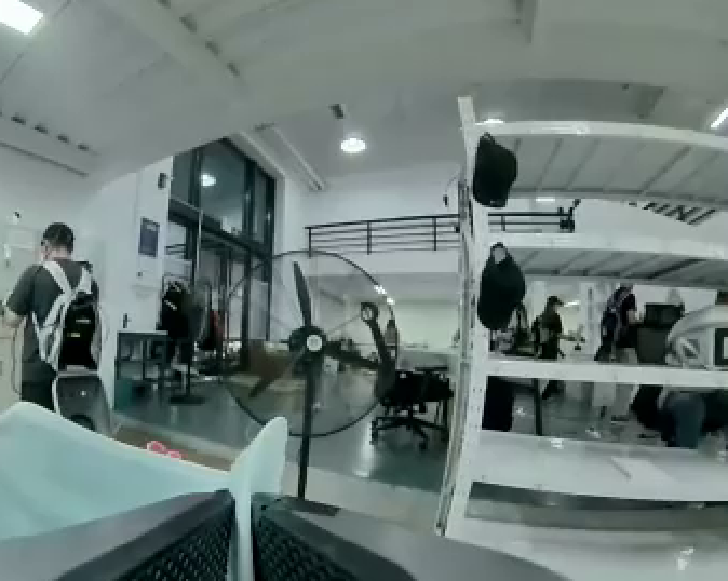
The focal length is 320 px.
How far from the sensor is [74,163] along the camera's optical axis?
2.23 m

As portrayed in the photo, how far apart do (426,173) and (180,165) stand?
5.06 metres

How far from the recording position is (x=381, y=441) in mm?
2438

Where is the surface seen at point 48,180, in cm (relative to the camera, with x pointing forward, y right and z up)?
(202.0, -273.0, 116.3)

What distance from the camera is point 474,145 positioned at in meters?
1.23

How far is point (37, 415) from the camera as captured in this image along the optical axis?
11.7cm

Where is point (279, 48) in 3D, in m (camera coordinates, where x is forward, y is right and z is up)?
(1.859, -0.419, 1.567)

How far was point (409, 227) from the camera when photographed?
24.000ft

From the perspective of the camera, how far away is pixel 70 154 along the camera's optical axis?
7.125 ft

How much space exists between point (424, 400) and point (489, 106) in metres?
5.17

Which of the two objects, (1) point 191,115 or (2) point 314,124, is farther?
(2) point 314,124

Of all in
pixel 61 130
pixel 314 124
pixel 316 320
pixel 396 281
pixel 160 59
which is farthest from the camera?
pixel 396 281

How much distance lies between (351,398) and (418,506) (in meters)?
0.81

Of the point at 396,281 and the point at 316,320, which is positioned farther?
the point at 396,281

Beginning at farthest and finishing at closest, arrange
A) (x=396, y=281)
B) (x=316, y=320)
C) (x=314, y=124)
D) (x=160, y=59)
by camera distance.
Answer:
(x=396, y=281), (x=314, y=124), (x=160, y=59), (x=316, y=320)

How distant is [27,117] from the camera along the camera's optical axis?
1.64 m

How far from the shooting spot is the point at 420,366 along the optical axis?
8.376 feet

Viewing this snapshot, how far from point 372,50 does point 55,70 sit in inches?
83.58

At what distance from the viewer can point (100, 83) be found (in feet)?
5.47

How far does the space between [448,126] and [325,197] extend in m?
3.11

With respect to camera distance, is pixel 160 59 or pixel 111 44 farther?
pixel 160 59

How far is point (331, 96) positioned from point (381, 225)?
18.047 ft

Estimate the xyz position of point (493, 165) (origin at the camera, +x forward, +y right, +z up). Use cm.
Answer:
(113.5, 44.9, 41.8)
